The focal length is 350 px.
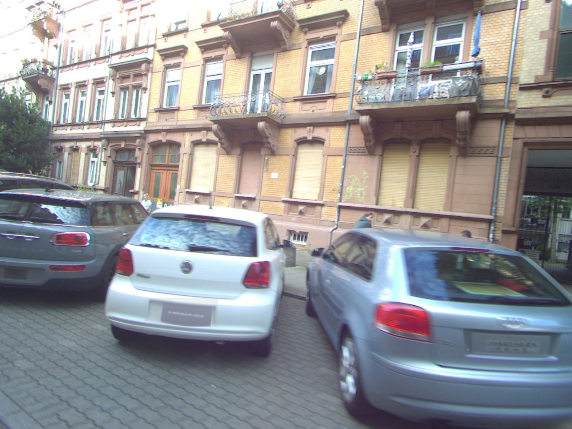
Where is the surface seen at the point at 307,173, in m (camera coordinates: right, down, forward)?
(0.81, -1.48, 13.19)

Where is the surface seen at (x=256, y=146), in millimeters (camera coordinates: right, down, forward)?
(-1217, -2704, 14653)

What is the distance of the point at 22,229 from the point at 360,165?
9554 millimetres

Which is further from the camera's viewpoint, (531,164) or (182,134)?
(182,134)

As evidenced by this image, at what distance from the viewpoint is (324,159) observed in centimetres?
1274

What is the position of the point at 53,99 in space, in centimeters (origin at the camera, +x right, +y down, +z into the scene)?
(-1517, -718, 2360)

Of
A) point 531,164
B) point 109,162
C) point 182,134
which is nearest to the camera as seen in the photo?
point 531,164

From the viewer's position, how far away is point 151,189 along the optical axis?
18296 mm

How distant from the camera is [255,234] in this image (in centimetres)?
353

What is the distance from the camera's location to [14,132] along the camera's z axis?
1996 cm

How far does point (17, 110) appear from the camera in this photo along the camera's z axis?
20.6m

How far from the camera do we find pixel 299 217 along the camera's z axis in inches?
515

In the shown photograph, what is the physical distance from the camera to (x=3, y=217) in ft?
14.4

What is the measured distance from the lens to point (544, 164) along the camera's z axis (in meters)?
11.4

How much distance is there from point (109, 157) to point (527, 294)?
21.1 metres

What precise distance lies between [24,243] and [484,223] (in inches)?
403

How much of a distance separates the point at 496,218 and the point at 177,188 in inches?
512

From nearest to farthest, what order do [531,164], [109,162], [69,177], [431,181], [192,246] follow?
[192,246] < [431,181] < [531,164] < [109,162] < [69,177]

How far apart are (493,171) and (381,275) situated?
28.9 ft

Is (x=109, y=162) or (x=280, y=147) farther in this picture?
(x=109, y=162)

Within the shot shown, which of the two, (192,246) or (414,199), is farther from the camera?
(414,199)

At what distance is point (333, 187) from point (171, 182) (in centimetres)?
893

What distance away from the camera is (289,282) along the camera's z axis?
705cm
